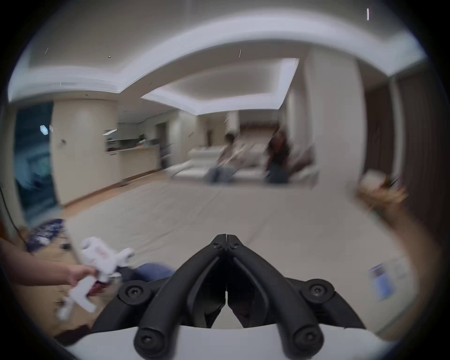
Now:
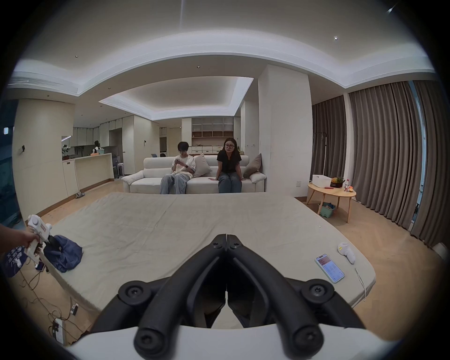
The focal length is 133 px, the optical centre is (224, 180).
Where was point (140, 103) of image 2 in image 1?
[184, 97]
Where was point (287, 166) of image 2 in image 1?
[339, 161]
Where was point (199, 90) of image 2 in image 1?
[242, 81]
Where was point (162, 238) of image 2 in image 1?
[203, 230]
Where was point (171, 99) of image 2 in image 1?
[215, 91]
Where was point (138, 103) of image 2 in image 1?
[181, 97]
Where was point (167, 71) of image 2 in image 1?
[207, 63]
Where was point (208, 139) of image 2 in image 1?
[255, 130]
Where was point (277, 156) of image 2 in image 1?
[329, 149]
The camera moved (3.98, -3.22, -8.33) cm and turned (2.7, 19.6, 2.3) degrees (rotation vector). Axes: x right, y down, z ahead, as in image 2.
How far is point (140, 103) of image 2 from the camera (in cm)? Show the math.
In image 1: (184, 97)
Lens distortion: too large to triangulate
Depth by eye ~ 357.5 cm
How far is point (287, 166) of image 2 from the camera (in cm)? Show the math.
In image 1: (339, 161)
Lens distortion: too large to triangulate
Depth by eye ~ 198.4 cm
